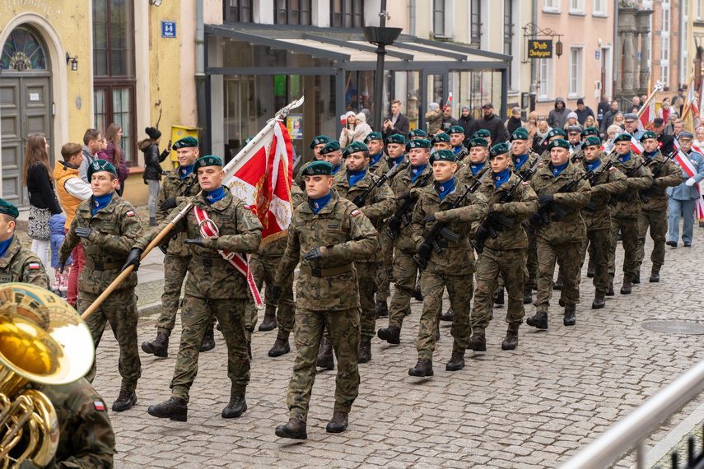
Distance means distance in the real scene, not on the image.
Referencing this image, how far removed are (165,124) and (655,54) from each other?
3679cm

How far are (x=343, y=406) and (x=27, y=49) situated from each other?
1142cm

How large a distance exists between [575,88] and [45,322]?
120 feet

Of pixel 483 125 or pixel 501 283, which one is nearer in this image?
pixel 501 283

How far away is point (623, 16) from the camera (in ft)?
155

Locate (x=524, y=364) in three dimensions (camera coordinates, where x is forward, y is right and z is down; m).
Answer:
(8.98, 1.57, 1.19)

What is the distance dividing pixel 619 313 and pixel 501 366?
2804mm

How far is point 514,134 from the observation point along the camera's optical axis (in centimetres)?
1177

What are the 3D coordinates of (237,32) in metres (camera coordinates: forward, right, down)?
(19.69, -2.28, -4.03)

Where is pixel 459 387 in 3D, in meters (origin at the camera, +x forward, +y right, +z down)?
(8.24, 0.89, 1.28)

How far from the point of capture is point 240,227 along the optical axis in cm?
739

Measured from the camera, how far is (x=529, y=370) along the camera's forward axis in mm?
8758

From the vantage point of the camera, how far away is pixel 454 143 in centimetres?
1384

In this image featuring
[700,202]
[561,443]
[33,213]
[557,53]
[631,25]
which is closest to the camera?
[561,443]

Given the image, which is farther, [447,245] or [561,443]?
[447,245]

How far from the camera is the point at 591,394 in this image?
793cm

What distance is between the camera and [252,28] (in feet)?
69.6

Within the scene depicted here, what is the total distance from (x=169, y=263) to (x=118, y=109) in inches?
390

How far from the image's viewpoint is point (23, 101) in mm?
16266

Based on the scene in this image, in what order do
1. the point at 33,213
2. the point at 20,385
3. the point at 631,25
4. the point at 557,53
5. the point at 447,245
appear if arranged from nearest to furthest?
1. the point at 20,385
2. the point at 447,245
3. the point at 33,213
4. the point at 557,53
5. the point at 631,25

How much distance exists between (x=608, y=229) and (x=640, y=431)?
29.2 feet

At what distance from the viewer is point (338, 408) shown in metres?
7.20

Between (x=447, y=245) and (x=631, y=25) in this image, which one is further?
(x=631, y=25)
